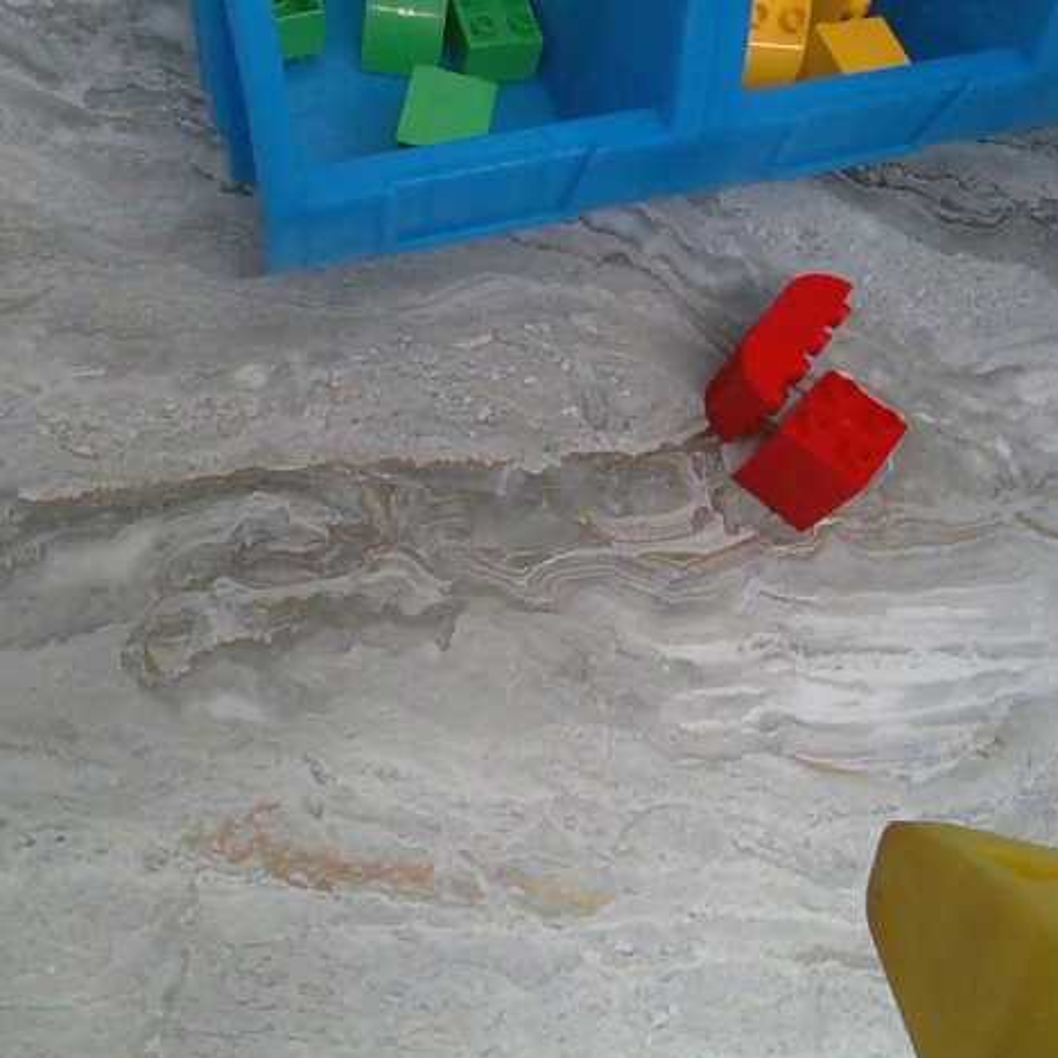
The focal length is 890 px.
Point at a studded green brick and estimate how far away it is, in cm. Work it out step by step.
Pixel: (421, 44)
Opposite edges: (362, 37), (444, 37)
Span in pixels = 444 − 362 = 82 px
True span ≈ 3.3 cm
Depth = focal length × true span ÷ span in pixels = 890 × 3.3 ÷ 82 = 35.8 cm
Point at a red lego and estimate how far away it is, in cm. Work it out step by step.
Pixel: (796, 326)
Opposite edges: (718, 432), (834, 276)
Span in pixels = √((834 − 718)² + (432 − 276)²) = 194 px
True span ≈ 6.8 cm
Depth = focal length × true span ÷ span in pixels = 890 × 6.8 ÷ 194 = 31.2 cm
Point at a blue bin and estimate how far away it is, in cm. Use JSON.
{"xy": [636, 111], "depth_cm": 29.5}
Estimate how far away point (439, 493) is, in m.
0.30
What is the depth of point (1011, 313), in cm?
35.8
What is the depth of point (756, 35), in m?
0.35
